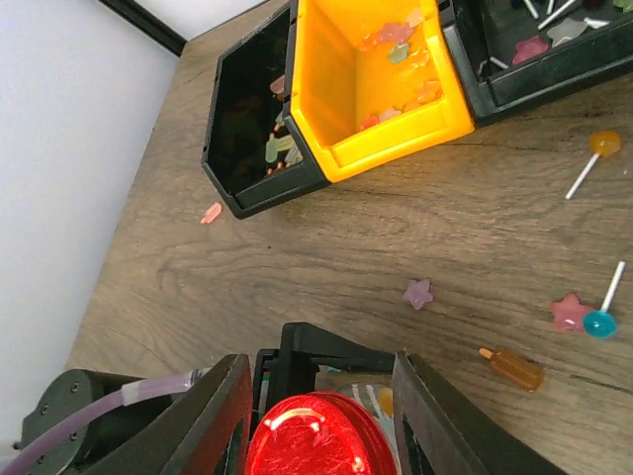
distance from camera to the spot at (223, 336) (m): 0.400
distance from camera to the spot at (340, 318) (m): 0.312
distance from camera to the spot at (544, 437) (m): 0.203
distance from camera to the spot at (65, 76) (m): 0.656
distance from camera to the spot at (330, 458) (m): 0.133
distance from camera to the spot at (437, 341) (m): 0.255
